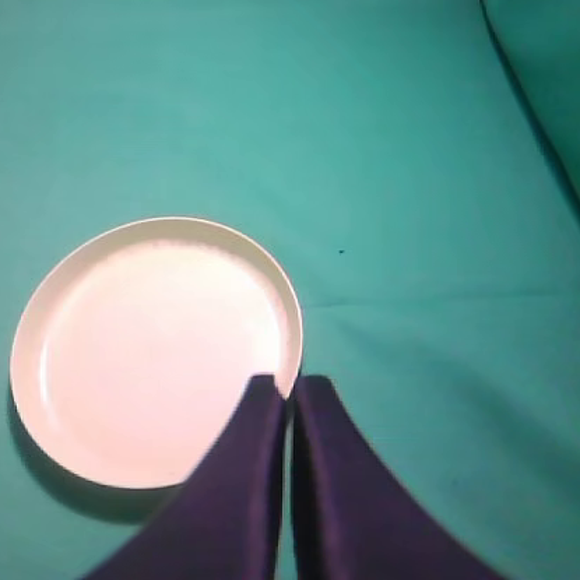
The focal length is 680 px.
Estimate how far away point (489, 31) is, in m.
0.603
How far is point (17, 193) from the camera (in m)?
0.540
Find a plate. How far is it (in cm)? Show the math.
Pixel: (148, 350)
Edges: (34, 442), (267, 252)
Size in pixels = sqrt((267 - 34)^2 + (442 - 252)^2) = 301 px
Actual size: about 18.7 cm
Depth = focal length * actual size / size in pixels = 680 * 18.7 / 301 = 42.2 cm
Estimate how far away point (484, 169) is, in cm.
53.1
